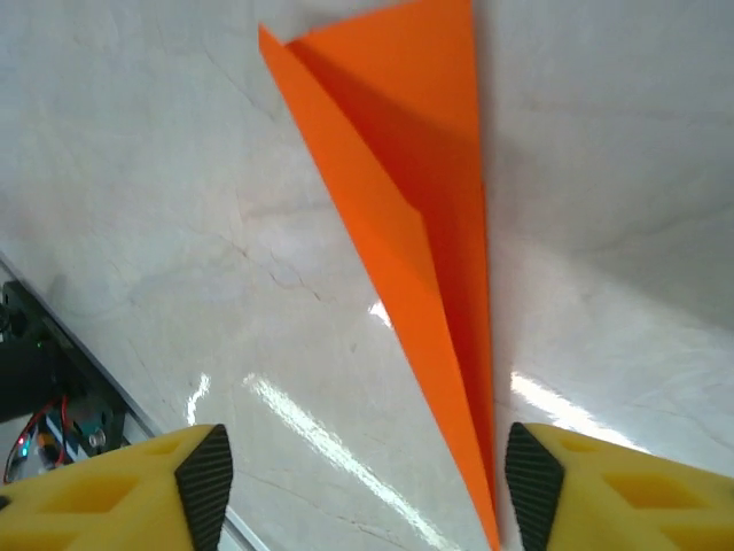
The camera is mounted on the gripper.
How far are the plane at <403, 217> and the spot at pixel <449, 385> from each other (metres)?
0.065 m.

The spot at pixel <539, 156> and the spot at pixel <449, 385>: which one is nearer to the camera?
The spot at pixel <539, 156>.

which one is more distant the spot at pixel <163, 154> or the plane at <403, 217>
The spot at pixel <163, 154>.

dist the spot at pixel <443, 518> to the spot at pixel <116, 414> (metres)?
0.253 m.

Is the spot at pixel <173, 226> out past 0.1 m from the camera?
Yes.

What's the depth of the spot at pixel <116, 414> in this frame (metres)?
0.322 m.

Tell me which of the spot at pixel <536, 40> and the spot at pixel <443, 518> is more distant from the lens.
The spot at pixel <443, 518>.

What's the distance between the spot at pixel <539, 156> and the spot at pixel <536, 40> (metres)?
0.035 m.

